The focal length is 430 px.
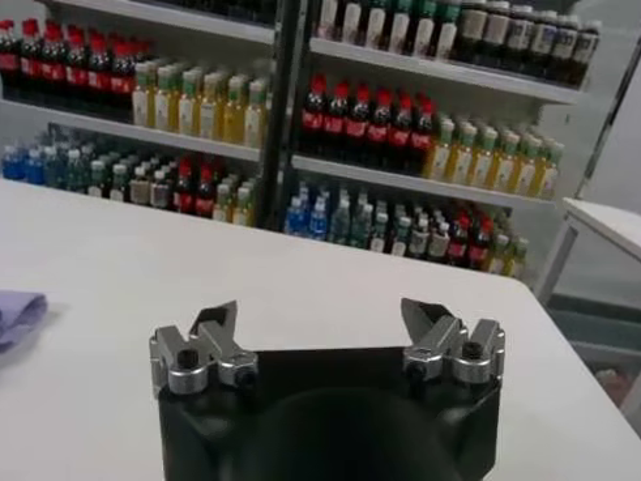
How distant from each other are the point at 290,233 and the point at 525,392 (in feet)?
3.713

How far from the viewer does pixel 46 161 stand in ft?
4.781

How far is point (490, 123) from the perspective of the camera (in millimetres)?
1590

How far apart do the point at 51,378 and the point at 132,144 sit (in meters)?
1.506

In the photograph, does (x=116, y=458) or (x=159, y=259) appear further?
(x=159, y=259)

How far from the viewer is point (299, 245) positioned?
2.109 feet

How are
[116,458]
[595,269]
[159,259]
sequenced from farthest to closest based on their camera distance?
[595,269] → [159,259] → [116,458]

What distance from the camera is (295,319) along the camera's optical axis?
18.60 inches

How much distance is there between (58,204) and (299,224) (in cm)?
91.5

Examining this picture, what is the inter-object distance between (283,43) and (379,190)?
662 mm

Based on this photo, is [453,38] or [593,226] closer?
[593,226]

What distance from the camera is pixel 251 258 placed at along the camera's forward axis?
1.901ft

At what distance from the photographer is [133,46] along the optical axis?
1418 mm

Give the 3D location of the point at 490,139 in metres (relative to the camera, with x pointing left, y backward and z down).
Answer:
(-0.542, -1.365, -0.322)

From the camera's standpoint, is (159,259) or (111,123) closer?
(159,259)

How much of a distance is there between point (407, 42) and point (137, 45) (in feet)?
2.901

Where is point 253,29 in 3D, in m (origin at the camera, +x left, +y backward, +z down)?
(0.197, -1.292, -0.625)

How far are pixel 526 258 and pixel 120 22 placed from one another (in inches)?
66.38

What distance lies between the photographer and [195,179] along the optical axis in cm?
150.9

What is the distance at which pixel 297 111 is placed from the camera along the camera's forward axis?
54.31 inches

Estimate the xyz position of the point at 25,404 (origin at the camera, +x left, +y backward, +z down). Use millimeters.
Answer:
(216, -319, 120)

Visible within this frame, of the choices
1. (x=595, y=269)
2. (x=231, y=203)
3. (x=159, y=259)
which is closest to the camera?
(x=159, y=259)

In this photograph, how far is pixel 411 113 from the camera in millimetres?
1395
